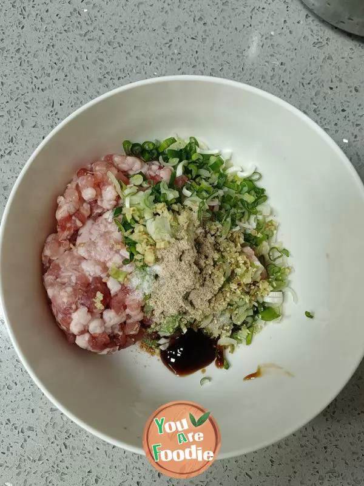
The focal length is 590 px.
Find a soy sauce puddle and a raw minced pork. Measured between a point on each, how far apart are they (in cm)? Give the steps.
Soy sauce puddle: pixel (190, 353), depth ≈ 40.0 cm
Raw minced pork: pixel (93, 259), depth ≈ 37.3 cm
Offset across the image ≈ 9.0 cm
Depth offset = 40.0 − 37.3 = 2.7 cm
Distance = √(offset across the image² + depth offset²) = √(9.0² + 2.7²) = 9.4 cm
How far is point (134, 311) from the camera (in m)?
0.370
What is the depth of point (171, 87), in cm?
37.0
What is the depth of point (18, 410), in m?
0.402
